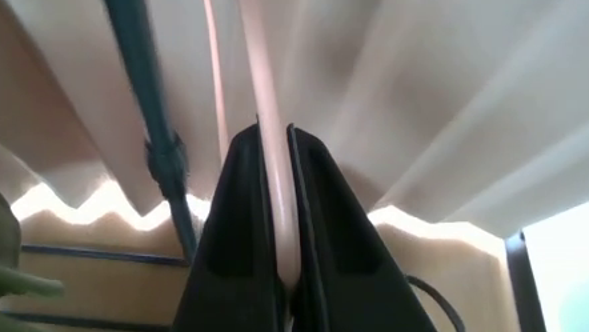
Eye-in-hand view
the surface at (x=121, y=272) depth (centimetres) ... 101.0
range to the surface at (x=77, y=48) (centimetres) ... 51.7
nearer item, the surface at (x=517, y=304) vs the surface at (x=567, y=176) ... surface at (x=567, y=176)
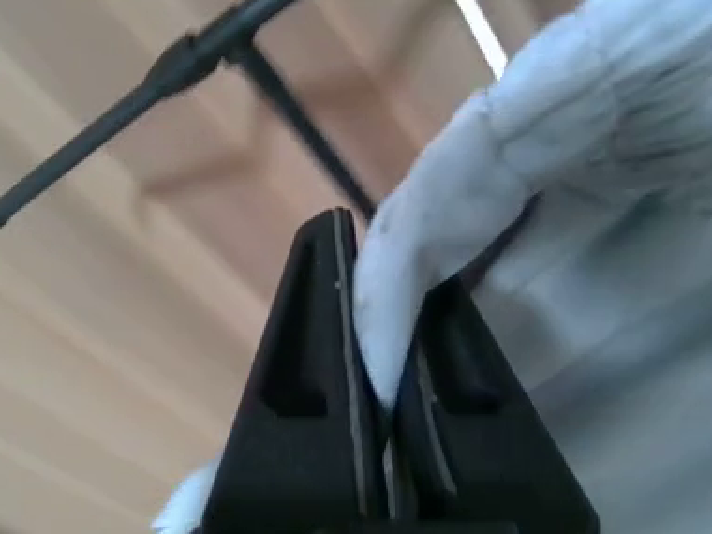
the surface at (x=87, y=289) depth (centimetres) ... 83.0
range to the surface at (x=227, y=298) (centimetres) ... 85.4
nearer item, the surface at (x=85, y=484) vs the surface at (x=132, y=353) ... surface at (x=132, y=353)
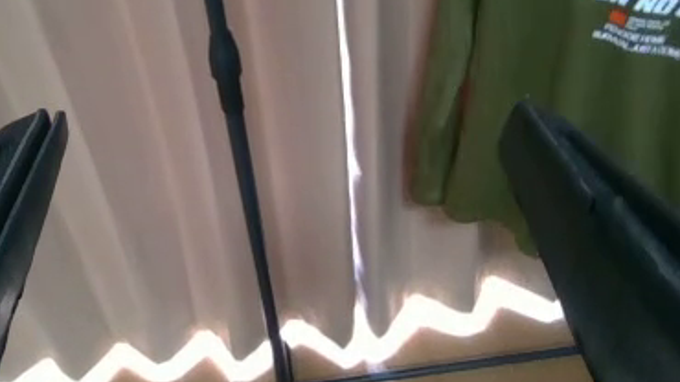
the surface at (x=377, y=59) depth (centimetres) ... 85.6
range to the surface at (x=482, y=226) (centimetres) ... 119.4
nearer item, the surface at (x=63, y=370) vs the surface at (x=574, y=41) ... surface at (x=574, y=41)
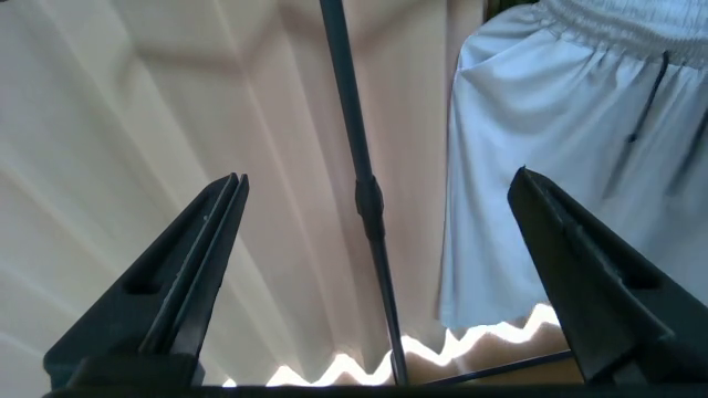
the surface at (x=100, y=192) depth (centimetres) ... 61.2
range to the surface at (x=573, y=334) (centimetres) ... 10.1
nearer item, the surface at (x=254, y=370) vs the surface at (x=155, y=167) ... surface at (x=155, y=167)
